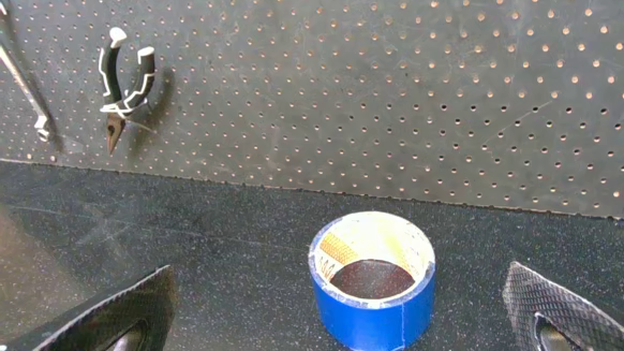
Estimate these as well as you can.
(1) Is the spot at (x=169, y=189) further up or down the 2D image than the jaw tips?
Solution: up
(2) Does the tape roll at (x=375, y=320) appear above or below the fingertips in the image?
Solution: below
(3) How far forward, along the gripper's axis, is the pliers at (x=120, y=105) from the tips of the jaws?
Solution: 30.5 cm
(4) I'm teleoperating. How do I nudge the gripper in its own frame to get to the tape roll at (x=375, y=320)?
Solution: 2.0 cm right, 11.9 cm down and 7.4 cm forward
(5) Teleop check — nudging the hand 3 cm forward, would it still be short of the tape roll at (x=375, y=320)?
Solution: yep
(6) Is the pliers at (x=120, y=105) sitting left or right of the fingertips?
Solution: left
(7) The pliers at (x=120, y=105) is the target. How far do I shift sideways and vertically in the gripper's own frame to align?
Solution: 26.0 cm left and 6.0 cm down
